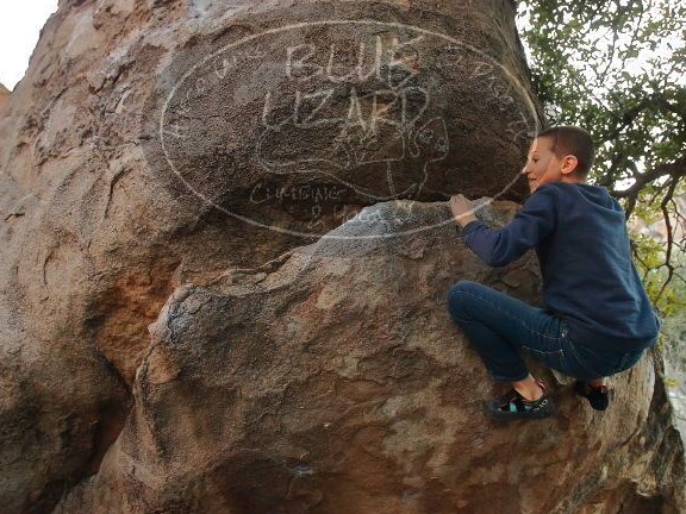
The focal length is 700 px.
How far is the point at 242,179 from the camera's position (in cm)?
269

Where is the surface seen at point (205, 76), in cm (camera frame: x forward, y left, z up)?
(276, 54, 71)

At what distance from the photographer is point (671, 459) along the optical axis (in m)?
3.83

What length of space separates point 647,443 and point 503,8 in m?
2.28

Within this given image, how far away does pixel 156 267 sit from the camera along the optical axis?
8.94 feet

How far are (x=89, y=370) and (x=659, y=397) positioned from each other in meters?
2.85

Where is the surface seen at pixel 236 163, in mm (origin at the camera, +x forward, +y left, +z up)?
(2677, 407, 357)

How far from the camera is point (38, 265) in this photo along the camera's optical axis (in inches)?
114

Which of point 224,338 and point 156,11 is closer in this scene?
point 224,338

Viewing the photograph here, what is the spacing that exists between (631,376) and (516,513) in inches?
31.6

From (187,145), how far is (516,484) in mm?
1782

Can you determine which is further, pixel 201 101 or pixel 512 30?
pixel 512 30

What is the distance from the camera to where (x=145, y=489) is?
2.53m

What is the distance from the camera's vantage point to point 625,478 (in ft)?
11.3

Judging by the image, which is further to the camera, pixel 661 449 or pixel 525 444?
pixel 661 449

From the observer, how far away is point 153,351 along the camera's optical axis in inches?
92.7

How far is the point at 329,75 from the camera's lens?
2691 millimetres

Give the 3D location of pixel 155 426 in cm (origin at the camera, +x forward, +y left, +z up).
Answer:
(242, 65, -58)

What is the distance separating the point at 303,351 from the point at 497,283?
73 cm

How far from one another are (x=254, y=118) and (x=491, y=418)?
1.40 metres

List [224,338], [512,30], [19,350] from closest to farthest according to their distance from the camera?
[224,338]
[19,350]
[512,30]

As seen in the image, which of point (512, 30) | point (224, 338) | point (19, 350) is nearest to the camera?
point (224, 338)

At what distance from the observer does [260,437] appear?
2.40 metres
